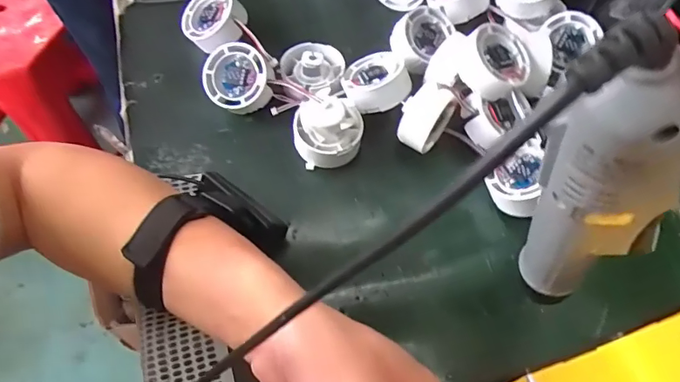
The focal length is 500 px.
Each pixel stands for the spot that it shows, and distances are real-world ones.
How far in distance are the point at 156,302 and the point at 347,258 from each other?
14.1 cm

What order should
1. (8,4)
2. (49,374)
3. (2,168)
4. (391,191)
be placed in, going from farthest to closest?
(49,374)
(8,4)
(391,191)
(2,168)

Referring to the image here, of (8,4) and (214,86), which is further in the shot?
(8,4)

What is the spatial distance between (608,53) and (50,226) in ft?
1.080

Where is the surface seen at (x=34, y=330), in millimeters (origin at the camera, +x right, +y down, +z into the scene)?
(-654, 299, 1073)

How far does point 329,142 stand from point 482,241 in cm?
14.4

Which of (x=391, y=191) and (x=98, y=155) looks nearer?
(x=98, y=155)

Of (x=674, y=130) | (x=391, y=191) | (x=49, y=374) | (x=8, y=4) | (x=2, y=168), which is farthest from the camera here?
(x=49, y=374)

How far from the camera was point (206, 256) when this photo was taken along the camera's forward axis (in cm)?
28.1

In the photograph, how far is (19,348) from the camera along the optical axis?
1059 mm

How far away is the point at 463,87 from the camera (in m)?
0.406

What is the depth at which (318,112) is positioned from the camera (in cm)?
38.5

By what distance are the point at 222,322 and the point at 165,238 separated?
2.34 inches

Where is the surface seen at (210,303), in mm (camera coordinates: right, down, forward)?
(-71, 62, 277)

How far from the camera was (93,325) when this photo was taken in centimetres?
108.9

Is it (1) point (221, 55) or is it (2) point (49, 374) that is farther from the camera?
(2) point (49, 374)

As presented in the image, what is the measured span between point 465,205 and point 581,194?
223 mm

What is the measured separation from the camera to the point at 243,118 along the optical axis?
1.412 ft

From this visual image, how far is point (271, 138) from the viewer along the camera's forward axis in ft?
1.380

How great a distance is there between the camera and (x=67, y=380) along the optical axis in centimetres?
103.7

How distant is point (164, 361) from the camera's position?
325 millimetres

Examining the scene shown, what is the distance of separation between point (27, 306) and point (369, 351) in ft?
3.632

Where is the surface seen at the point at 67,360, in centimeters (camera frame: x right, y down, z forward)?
(-57.3, 35.6, 105.4)
